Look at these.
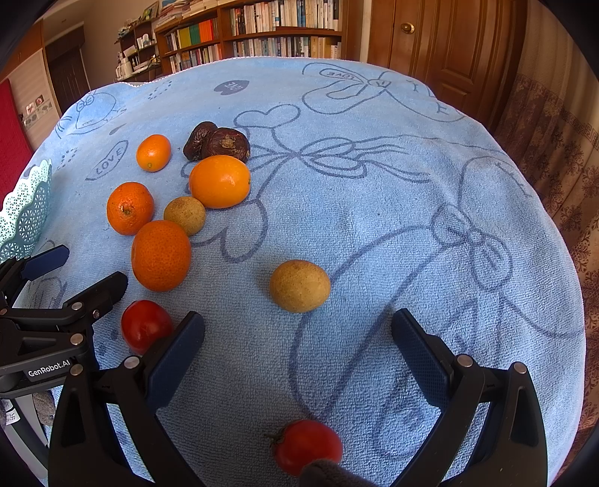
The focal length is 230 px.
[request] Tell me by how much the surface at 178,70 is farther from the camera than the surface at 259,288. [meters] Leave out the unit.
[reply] 1.218
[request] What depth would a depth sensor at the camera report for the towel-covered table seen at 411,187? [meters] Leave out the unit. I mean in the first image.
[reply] 0.164
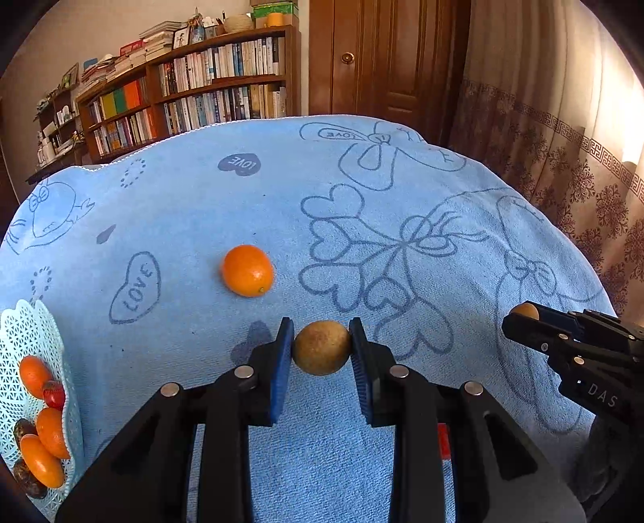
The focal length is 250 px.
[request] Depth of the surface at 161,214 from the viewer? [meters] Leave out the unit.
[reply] 0.247
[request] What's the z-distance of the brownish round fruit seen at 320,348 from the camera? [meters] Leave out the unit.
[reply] 0.105
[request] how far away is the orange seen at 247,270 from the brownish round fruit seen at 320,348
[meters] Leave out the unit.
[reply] 0.086
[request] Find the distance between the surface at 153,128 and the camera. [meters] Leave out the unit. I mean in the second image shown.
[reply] 1.114
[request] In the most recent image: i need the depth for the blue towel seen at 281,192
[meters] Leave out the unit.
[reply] 0.274
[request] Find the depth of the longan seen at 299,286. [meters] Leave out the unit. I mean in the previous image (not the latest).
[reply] 0.100
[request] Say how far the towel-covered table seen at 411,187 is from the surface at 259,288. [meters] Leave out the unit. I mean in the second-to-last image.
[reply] 0.138
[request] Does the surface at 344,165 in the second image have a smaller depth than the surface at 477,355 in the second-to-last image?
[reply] No.
